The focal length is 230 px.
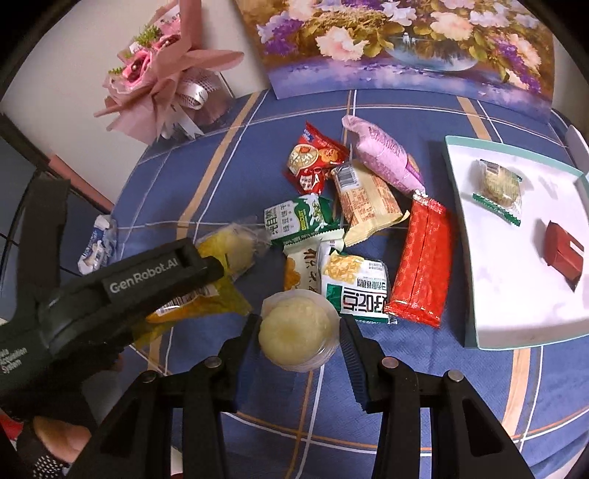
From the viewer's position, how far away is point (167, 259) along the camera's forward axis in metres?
0.088

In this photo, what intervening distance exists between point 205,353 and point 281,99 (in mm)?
452

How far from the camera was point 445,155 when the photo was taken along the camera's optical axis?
20.1cm

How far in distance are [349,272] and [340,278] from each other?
0.033 ft

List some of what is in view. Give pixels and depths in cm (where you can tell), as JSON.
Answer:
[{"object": "pink pack", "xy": [383, 155], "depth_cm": 16.5}, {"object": "red box", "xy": [563, 248]}, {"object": "green biscuit pack", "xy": [298, 219], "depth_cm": 21.5}, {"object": "wrapped cookie", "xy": [498, 188]}, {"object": "long red pack", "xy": [420, 266], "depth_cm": 16.3}, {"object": "white tray", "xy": [496, 294]}]

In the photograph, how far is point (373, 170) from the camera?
7.29 inches

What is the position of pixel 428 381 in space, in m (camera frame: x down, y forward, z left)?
(0.046, 0.066, -0.049)

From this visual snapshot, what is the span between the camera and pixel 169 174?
1.291 feet

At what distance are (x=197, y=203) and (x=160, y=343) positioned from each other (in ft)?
0.695

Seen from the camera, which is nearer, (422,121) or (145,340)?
(145,340)

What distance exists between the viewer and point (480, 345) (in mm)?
137

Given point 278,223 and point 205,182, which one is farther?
point 205,182

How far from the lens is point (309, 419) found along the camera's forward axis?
0.164 m

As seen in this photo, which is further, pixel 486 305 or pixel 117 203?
pixel 117 203

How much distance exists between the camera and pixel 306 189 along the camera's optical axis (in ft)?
0.765

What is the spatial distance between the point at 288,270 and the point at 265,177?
15.0 centimetres

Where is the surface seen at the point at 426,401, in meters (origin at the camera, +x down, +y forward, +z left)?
(0.052, 0.061, -0.047)

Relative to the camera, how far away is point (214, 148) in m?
0.367
